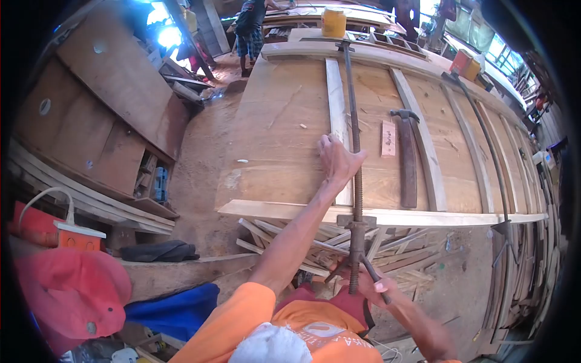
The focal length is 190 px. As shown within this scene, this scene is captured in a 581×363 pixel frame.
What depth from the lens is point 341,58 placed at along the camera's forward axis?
1.982ft

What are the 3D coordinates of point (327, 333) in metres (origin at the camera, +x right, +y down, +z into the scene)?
(0.069, 0.265, 0.273)

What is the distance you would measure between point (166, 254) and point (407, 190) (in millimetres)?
666

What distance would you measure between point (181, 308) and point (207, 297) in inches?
3.55

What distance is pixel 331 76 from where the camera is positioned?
0.58 m

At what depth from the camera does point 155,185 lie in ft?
5.09

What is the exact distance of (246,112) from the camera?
590 mm

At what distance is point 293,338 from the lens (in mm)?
175

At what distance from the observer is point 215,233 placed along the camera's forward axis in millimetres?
1591

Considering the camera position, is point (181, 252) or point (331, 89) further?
point (331, 89)

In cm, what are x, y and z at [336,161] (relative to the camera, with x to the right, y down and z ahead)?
(10.3, -7.1, 40.8)

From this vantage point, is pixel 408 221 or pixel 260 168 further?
pixel 260 168

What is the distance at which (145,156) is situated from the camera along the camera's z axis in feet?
4.62

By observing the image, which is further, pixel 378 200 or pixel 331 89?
pixel 331 89

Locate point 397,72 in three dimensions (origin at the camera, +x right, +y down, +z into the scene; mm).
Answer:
(454, -513, 573)

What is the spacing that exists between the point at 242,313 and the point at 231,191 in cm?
36.0

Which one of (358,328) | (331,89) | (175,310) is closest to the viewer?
(175,310)

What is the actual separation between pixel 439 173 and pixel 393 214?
0.22 meters

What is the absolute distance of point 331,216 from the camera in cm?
41.4

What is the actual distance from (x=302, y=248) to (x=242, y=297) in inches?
5.74

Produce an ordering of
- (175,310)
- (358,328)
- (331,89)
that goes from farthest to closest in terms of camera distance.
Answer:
(331,89) → (358,328) → (175,310)

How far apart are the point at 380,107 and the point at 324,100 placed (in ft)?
0.67

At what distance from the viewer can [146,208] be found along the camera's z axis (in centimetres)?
127.8
